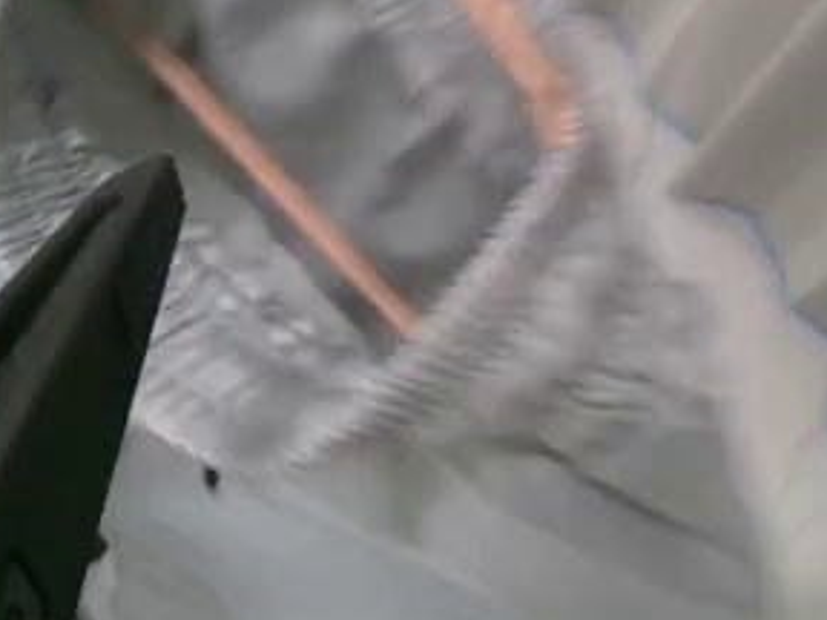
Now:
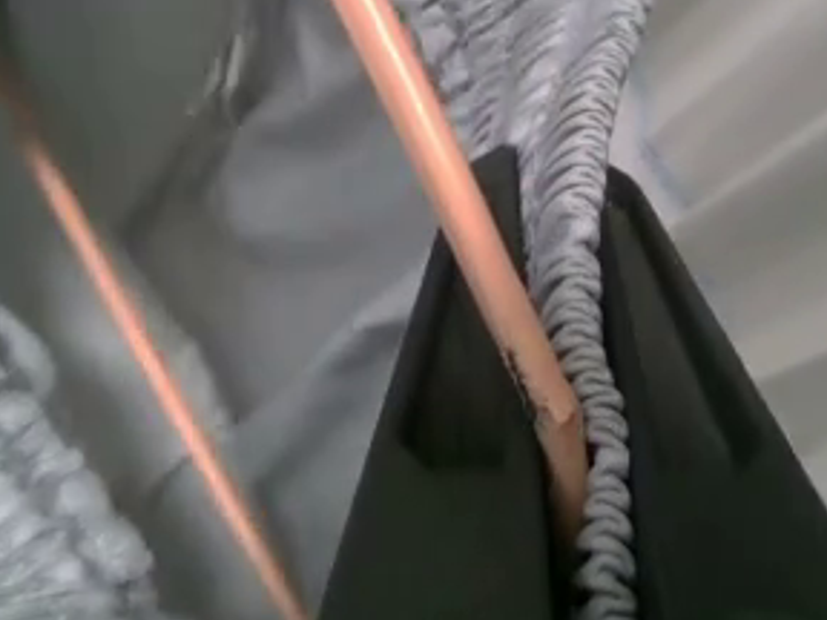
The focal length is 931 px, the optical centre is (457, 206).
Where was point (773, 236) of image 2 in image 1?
[792, 139]
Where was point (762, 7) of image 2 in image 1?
out of view
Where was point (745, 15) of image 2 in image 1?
out of view
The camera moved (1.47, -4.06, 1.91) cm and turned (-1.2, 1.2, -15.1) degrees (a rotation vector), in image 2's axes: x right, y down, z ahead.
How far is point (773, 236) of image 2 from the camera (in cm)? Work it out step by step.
Match in image 1: (792, 139)
Lens distortion: small
With the camera's turn undone = (792, 139) rotated by (1.2, -1.2, 15.1) degrees = (779, 207)
Disparity in y = 207 − 236 = -29 px
Pixels from centre = 207 − 206 = 1 px
Depth = (focal length × move down − pixels from centre × move ahead) / disparity = (931 × (-4.06) − 1 × 1.91) / (-29) = (-3779.86 − 1.91) / (-29) = -3781.77 / (-29) = 130.4 cm
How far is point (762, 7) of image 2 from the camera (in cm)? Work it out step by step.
Match in image 1: out of view, so can't triangulate
Depth ≈ 130.3 cm
